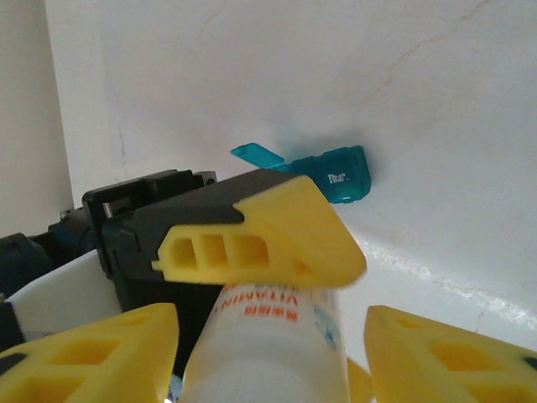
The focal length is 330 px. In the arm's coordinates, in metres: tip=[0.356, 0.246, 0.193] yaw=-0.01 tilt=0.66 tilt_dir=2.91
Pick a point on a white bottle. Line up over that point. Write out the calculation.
White bottle: at (269, 348)
Going straight down, the gripper lands at: (271, 319)
Error right in the image ≈ 0.010 m
Error up in the image ≈ 0.005 m (measured in the arm's xy plane; from this camera angle, the point appears below the landing spot)
Image right, in the arm's axes = (cos(yaw), sin(yaw)) = (cos(-0.01), sin(-0.01)) = (1.000, -0.010)
Image up, in the arm's axes = (-sin(yaw), cos(yaw)) = (0.010, 1.000)
Move = error right * image right + error up * image up = 0.010 * (1.000, -0.010) + 0.005 * (0.010, 1.000) = (0.010, 0.005) m
Target = tip + move = (0.356, 0.246) + (0.010, 0.005) = (0.366, 0.251) m
Length of the move = sqrt(0.010^2 + 0.005^2) = 0.011 m
Lined up before the move (within 0.02 m)? 0.011 < 0.02, so yes
